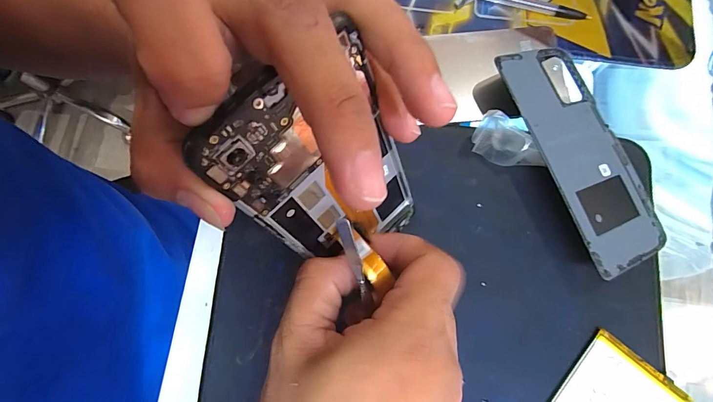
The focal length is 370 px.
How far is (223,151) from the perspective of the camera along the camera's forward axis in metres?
0.12

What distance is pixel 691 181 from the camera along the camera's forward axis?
17.66 inches

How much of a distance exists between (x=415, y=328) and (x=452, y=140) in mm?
163

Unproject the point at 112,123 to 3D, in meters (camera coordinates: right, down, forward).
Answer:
(-0.861, -0.273, 1.299)

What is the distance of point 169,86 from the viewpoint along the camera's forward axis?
0.09 metres

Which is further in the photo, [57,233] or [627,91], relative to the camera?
[627,91]

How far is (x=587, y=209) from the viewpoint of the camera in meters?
0.24

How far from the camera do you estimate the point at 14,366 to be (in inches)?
6.54

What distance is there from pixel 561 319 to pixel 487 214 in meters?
0.08

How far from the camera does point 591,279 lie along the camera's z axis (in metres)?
0.25

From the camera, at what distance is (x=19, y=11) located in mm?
229

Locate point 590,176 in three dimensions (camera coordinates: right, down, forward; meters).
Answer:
(0.157, -0.016, 0.247)

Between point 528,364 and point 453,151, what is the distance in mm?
148

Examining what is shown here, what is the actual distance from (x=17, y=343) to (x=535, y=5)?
0.38 m

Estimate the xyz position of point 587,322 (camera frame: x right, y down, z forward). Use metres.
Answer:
(0.150, 0.079, 0.239)

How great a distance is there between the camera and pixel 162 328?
11.24 inches

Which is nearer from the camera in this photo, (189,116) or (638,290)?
(189,116)

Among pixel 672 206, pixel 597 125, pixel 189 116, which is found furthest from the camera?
pixel 672 206

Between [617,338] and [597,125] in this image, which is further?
[597,125]

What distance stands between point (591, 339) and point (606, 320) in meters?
0.02

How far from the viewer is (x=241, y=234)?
0.829 ft

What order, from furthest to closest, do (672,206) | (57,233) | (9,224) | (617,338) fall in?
(672,206) → (617,338) → (57,233) → (9,224)

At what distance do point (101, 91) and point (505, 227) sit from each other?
5.339 ft
